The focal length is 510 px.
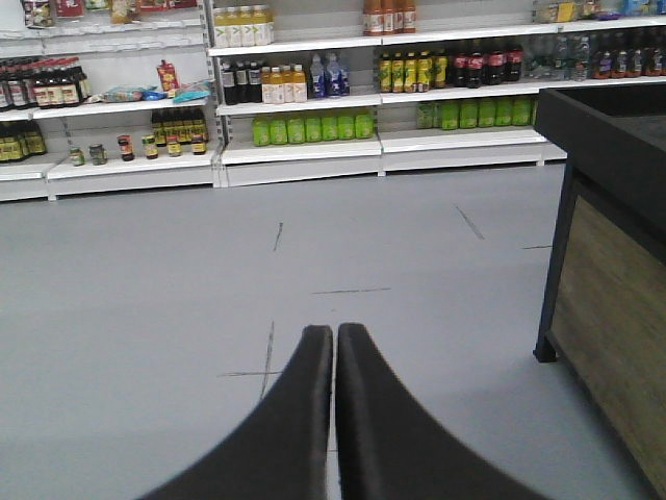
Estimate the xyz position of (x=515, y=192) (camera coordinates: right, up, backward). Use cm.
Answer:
(93.9, 21.7, -260.6)

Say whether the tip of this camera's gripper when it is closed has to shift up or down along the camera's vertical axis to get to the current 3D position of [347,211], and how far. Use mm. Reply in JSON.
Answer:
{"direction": "up", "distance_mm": 143}

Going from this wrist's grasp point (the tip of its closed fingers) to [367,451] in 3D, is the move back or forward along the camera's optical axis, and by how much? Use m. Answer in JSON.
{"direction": "back", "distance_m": 0.050}

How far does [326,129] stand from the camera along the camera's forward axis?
3018mm

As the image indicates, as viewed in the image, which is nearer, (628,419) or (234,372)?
(628,419)

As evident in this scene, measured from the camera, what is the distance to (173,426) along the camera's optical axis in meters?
1.345

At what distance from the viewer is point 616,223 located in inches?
41.61

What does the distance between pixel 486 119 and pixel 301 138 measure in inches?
43.31

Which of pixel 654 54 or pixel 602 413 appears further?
pixel 654 54

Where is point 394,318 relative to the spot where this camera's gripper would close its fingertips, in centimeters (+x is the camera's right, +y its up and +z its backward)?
(21.6, -24.5, -158.3)

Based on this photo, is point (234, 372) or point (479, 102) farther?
point (479, 102)

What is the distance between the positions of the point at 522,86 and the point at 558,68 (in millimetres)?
282

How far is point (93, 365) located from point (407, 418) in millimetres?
1721

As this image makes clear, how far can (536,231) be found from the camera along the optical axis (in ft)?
7.198

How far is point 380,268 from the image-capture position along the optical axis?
6.568 feet

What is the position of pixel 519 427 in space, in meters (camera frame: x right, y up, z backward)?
(0.466, -0.471, -1.270)

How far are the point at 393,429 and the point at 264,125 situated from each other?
3011 mm

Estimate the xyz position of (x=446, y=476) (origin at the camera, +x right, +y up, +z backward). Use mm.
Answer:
(14, -29, -63)

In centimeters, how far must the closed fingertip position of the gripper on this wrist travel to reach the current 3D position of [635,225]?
105.1

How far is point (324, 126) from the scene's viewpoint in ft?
9.877

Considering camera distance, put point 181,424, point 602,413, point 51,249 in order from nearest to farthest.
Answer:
point 602,413 → point 181,424 → point 51,249

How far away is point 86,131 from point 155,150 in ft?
1.818

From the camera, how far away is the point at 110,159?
9.912 feet

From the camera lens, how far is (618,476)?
1.132 metres

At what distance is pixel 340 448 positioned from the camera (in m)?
0.107

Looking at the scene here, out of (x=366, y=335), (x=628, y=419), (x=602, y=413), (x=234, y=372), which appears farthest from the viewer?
(x=234, y=372)

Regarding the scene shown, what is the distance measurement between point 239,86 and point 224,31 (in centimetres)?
29.8
